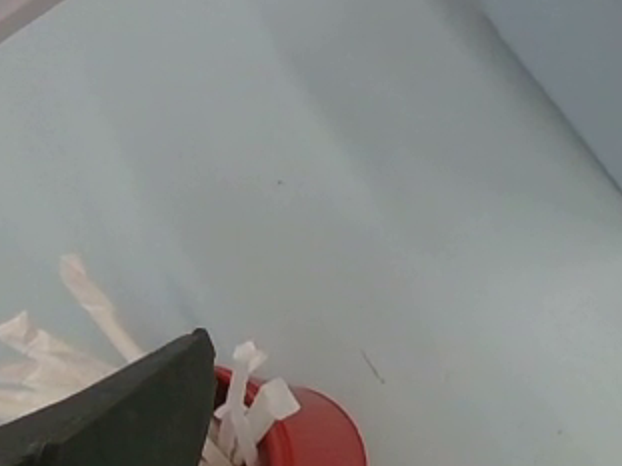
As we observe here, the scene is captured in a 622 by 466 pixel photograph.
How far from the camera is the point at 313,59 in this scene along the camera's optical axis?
567 mm

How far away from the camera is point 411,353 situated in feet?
1.593

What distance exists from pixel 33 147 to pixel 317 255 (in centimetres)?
24.1

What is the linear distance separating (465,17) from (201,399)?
449 mm

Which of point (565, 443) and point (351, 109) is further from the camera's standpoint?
point (351, 109)

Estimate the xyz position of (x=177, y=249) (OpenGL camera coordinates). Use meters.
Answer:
(-0.089, -0.012, -0.559)

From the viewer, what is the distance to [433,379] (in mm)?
477

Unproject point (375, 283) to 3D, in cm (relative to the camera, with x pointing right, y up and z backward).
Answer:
(4.2, -3.2, -50.6)

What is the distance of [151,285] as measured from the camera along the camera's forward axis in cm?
55.7

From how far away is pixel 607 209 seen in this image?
470mm

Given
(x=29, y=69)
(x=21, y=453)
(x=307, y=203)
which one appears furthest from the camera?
(x=29, y=69)

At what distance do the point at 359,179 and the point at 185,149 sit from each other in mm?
132

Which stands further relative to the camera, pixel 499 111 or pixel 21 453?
pixel 499 111

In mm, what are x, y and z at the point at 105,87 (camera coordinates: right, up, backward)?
(-149, 107, -616)

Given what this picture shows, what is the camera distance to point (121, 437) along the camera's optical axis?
0.371ft

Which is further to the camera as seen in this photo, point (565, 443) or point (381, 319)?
point (381, 319)

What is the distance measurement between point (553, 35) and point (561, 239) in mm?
137

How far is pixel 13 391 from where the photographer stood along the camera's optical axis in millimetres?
351

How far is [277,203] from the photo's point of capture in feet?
1.785

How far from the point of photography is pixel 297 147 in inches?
21.71

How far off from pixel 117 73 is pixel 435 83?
241 millimetres

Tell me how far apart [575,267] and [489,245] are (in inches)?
2.21

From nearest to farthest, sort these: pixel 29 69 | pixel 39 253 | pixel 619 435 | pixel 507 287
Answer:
pixel 619 435
pixel 507 287
pixel 39 253
pixel 29 69
